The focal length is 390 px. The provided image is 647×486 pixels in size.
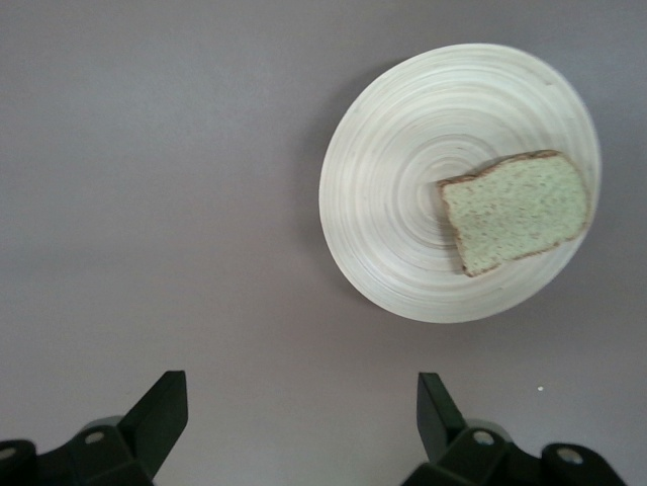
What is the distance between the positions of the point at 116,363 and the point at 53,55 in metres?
0.379

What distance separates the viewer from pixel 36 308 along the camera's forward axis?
1.641 feet

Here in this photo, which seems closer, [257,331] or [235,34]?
[235,34]

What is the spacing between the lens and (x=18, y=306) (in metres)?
0.499

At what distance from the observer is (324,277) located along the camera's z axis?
49.4cm

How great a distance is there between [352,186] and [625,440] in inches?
22.14

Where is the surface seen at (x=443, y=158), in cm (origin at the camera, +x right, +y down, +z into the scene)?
(13.1, -10.0, 44.1)

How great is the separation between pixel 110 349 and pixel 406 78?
0.496 metres

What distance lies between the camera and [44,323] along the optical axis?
507 mm

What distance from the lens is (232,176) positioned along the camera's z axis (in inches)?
17.79

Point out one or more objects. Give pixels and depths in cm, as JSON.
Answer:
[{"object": "brown table", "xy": [153, 203], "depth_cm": 46.0}]

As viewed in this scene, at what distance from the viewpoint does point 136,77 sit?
0.417 meters

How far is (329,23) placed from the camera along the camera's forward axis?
1.330 feet

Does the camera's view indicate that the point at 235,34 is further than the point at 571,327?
No

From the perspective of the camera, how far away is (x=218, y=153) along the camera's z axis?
443mm

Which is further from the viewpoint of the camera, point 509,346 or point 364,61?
point 509,346

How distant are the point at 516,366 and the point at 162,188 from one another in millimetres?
515

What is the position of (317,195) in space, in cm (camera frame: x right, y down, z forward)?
(-1.0, -6.1, 46.4)
